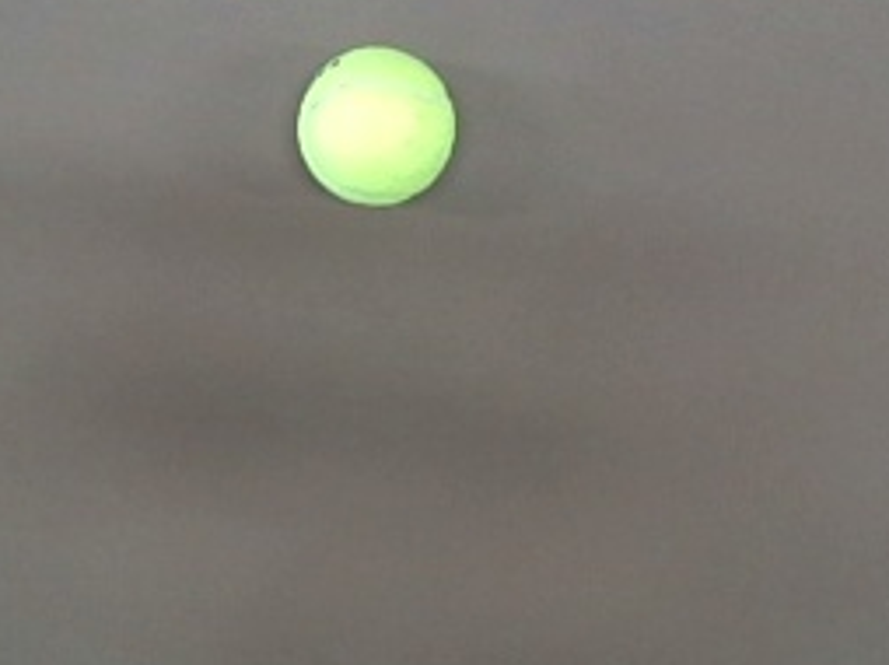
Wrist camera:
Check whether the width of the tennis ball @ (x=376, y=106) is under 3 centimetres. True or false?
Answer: false
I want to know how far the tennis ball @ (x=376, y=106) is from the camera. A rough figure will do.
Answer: 55 centimetres
